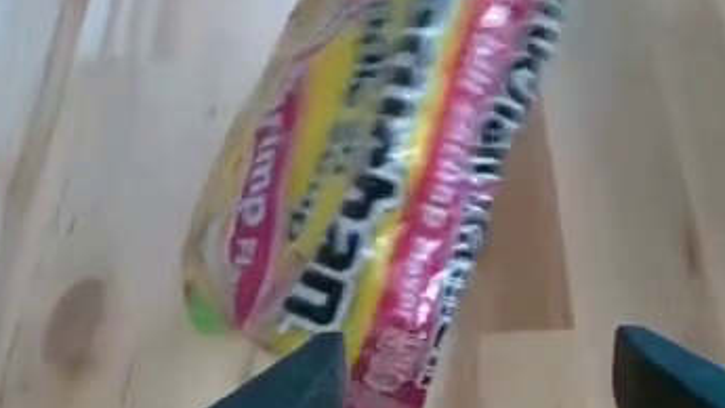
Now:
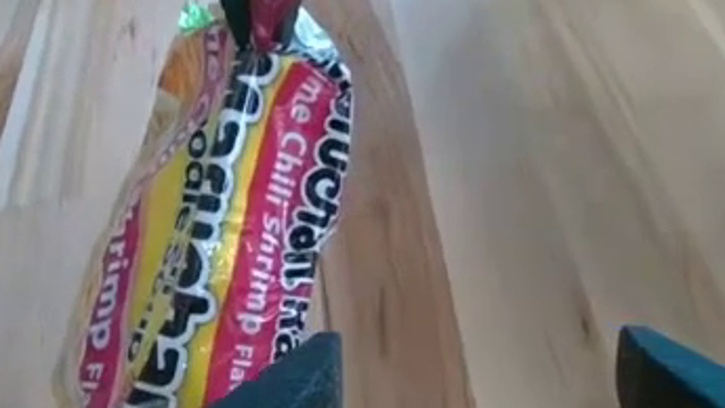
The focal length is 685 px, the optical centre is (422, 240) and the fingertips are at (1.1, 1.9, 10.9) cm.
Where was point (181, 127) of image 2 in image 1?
out of view
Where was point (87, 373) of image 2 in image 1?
[238, 248]
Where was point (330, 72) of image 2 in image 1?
out of view
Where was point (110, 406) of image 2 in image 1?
[267, 285]
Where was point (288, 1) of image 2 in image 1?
out of view
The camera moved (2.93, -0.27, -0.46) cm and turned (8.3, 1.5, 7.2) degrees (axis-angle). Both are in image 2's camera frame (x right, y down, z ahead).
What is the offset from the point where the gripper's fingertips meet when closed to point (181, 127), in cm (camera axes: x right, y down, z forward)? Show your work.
In image 1: out of view, so can't triangulate
Depth ≈ 14.9 cm
Right of the camera = (x - centre x) * depth / focal length = (181 - 422) * 14.9 / 685 = -5.2 cm
Down from the camera = (y - centre y) * depth / focal length = (127 - 240) * 14.9 / 685 = -2.5 cm
From the fingertips = (right, down, depth) - fingertips = (-5.2, -2.5, 14.9) - (1.1, 1.9, 10.9) = (-6.3, -4.4, 4.0) cm
Between the fingers? no
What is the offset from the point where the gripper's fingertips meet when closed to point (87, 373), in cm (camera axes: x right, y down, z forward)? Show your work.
In image 1: (238, 248)
Lens distortion: small
With the camera's turn undone = (238, 248) rotated by (-8.3, -1.5, -7.2) degrees = (225, 373)
Shift in x = 225 - 87 = 138 px
Pixels from centre = 225 - 422 = -197 px
Depth = (focal length * move right - pixels from centre * move ahead) / shift = (685 * 2.93 - (-197) * (-0.46)) / 138 = (2007.05 - 90.62) / 138 = 1916.43 / 138 = 13.9 cm
Right of the camera = (x - centre x) * depth / focal length = (87 - 422) * 13.9 / 685 = -6.8 cm
Down from the camera = (y - centre y) * depth / focal length = (373 - 240) * 13.9 / 685 = 2.7 cm
From the fingertips = (right, down, depth) - fingertips = (-6.8, 2.7, 13.9) - (1.1, 1.9, 10.9) = (-7.9, 0.8, 3.0) cm
Between the fingers? no
